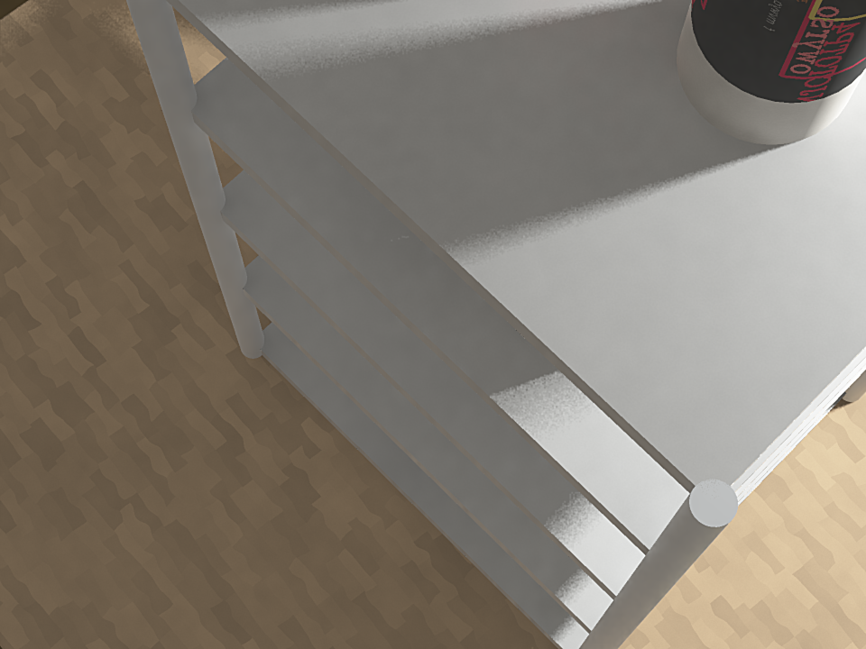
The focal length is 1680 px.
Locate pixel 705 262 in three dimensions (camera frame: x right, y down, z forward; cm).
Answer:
(11.1, -2.5, 68.6)

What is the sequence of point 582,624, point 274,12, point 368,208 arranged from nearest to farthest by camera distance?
point 274,12 → point 368,208 → point 582,624

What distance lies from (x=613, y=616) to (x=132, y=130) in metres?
0.603

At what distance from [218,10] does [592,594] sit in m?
0.486

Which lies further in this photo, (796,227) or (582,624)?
(582,624)

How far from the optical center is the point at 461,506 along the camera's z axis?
1074 mm

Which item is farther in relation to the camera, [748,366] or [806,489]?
[806,489]

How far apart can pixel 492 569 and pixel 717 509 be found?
21.62 inches

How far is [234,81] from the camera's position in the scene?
0.858m

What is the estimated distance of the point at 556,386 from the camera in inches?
31.86

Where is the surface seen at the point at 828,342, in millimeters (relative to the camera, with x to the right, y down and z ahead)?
(159, 7, 675)

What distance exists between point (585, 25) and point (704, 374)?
16.1cm

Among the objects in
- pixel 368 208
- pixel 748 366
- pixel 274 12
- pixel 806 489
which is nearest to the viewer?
pixel 748 366

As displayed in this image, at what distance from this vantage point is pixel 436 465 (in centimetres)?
107.4

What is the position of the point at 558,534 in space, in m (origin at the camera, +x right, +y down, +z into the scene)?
(0.069, 0.116, 0.924)

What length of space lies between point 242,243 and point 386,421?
0.850ft

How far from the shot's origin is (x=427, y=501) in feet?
3.949

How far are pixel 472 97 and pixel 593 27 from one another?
0.062 metres

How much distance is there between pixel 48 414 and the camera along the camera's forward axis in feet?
4.053

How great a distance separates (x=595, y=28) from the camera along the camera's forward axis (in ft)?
2.357

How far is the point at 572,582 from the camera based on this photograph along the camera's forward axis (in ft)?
3.448

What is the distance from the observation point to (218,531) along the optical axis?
120.9 centimetres

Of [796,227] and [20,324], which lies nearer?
[796,227]
